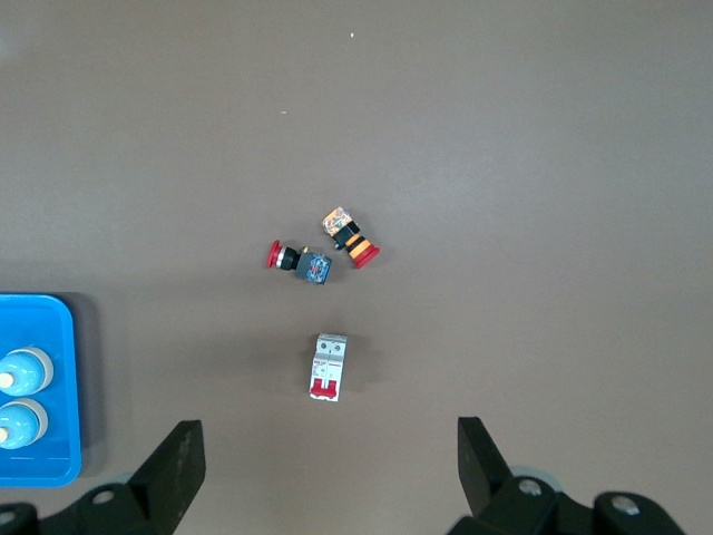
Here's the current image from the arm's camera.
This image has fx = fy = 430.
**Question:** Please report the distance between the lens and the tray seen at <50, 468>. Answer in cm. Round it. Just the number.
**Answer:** 59

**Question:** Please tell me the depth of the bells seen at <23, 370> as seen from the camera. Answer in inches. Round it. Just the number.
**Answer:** 22

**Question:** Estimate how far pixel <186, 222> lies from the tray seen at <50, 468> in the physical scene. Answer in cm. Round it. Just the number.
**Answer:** 39

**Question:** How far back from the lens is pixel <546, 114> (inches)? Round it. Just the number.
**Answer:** 21

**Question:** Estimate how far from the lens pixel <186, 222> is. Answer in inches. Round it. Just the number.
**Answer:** 22

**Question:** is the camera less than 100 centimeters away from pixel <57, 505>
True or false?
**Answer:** true

